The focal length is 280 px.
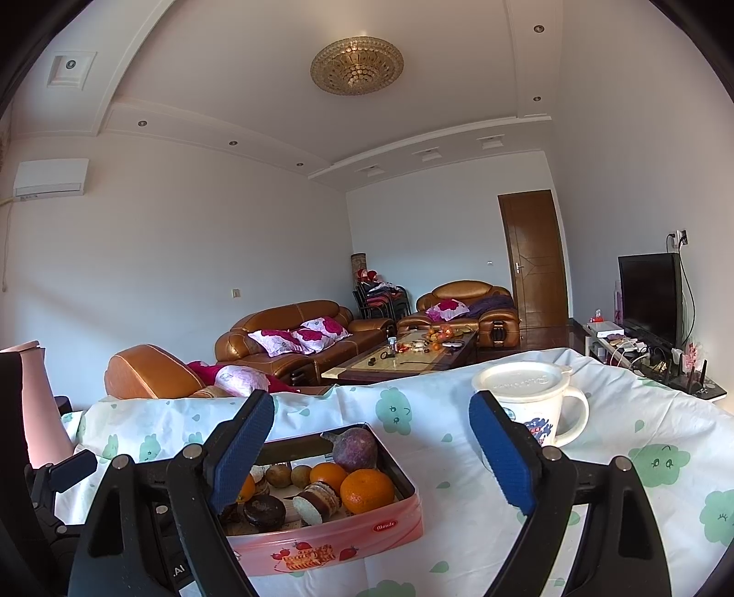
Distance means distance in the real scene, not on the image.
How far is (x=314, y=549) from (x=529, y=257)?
4475 millimetres

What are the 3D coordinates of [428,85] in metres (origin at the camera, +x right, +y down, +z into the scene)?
(0.580, -2.303, 2.071)

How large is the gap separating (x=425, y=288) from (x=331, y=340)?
2.095 meters

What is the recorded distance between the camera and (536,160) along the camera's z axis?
3369 millimetres

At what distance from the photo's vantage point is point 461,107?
247.9cm

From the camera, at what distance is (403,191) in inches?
173.19

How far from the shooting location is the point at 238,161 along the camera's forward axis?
281.3 centimetres

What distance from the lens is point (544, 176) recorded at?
3.374 meters

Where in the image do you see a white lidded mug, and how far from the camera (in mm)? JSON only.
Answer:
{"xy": [532, 400], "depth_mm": 192}

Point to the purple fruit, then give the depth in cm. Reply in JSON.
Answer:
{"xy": [354, 448], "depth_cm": 26.1}

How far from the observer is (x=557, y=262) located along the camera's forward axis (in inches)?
139.49

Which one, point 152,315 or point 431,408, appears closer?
point 431,408

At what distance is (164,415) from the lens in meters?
0.337

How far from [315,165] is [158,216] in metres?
2.427

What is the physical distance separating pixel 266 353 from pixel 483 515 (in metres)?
2.451

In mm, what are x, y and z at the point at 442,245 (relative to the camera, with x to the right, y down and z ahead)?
(1131, -1111, 4251)

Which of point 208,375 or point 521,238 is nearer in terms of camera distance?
point 208,375

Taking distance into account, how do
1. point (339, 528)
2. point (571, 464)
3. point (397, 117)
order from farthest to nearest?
point (397, 117)
point (339, 528)
point (571, 464)

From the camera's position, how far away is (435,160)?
3822 mm
